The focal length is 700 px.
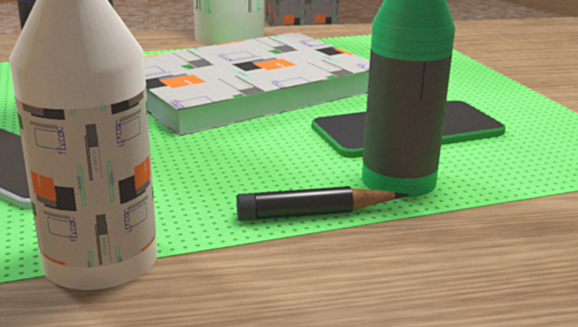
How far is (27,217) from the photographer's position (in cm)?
47.1

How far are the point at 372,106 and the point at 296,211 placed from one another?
94 mm

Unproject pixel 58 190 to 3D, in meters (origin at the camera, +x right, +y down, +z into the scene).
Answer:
(-0.122, 0.014, 0.372)

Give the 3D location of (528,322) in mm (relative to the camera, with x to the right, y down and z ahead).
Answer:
(130, 86, 380)

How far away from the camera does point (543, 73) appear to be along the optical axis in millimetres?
783

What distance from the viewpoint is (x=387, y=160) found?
1.634 ft

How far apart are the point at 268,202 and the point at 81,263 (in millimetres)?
130

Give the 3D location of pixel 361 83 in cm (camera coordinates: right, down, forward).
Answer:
(7.2, -8.0, 70.0)

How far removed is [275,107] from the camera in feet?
2.133

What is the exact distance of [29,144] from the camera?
14.51 inches

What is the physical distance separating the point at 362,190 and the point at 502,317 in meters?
0.134

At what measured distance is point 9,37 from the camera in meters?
0.879

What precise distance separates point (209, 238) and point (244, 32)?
17.89 inches

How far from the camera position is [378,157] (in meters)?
0.502

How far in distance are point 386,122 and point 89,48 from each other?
22.0 centimetres

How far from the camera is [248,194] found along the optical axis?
1.531 feet

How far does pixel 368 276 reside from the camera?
417mm

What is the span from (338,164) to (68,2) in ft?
0.881
